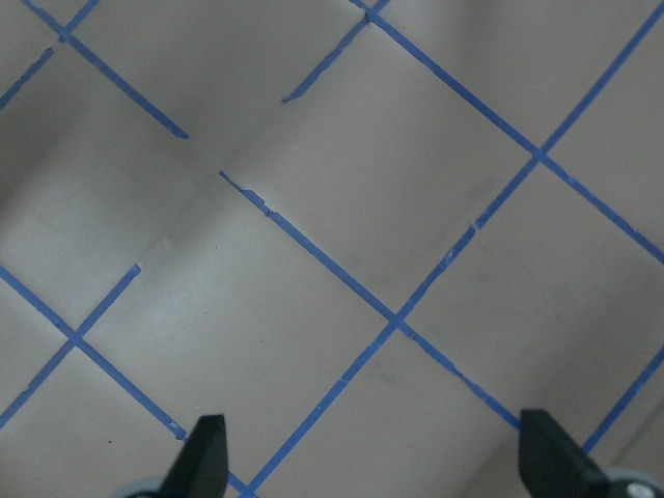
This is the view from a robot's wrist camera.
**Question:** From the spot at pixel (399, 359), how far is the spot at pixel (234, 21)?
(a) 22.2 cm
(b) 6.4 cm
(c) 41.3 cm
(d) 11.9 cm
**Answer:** c

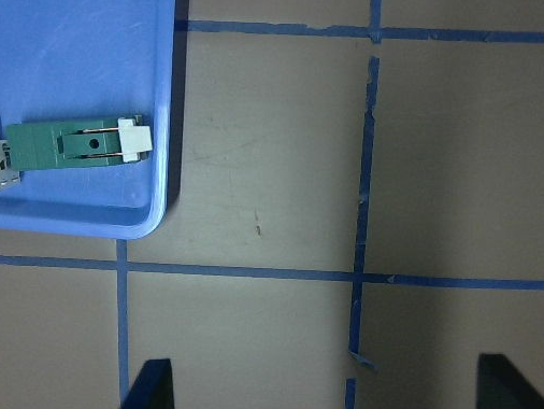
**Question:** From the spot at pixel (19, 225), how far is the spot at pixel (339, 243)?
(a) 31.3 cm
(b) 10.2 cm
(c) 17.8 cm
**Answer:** a

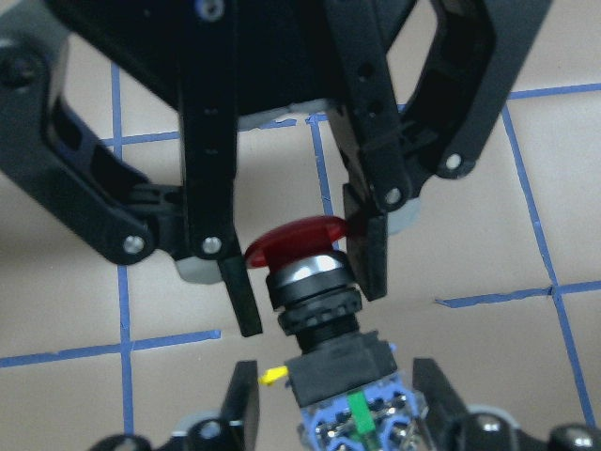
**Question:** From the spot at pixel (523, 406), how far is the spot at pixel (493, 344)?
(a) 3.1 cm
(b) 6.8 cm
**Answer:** b

